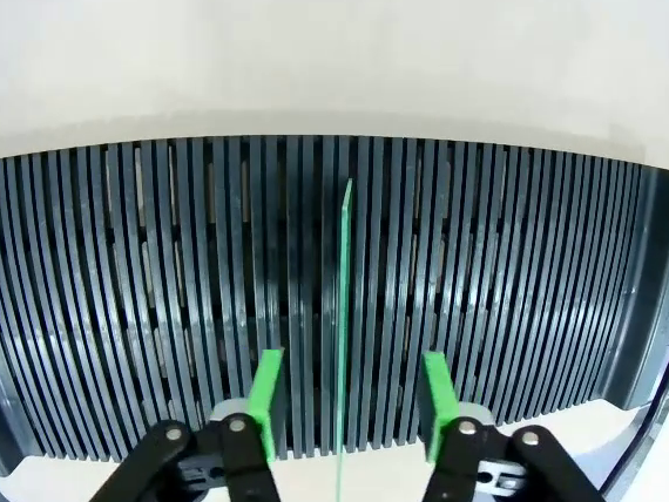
Please report the distance between the lens and pixel (143, 378).
1) 11 inches
2) 8 inches
3) 17 inches
2) 8 inches
Estimate the real-world distance between pixel (324, 434) and pixel (140, 279).
1) 5 inches
2) 3 inches
1) 5 inches
I want to know how far pixel (136, 298) is from the camera.
1) 12 inches
2) 2 inches
3) 4 inches
4) 7 inches
4) 7 inches
Which one is deeper in the image, pixel (33, 188) or pixel (324, 434)?
1) pixel (324, 434)
2) pixel (33, 188)
1) pixel (324, 434)
Depth reading at pixel (232, 354)?
1) 4 inches
2) 2 inches
3) 8 inches
3) 8 inches
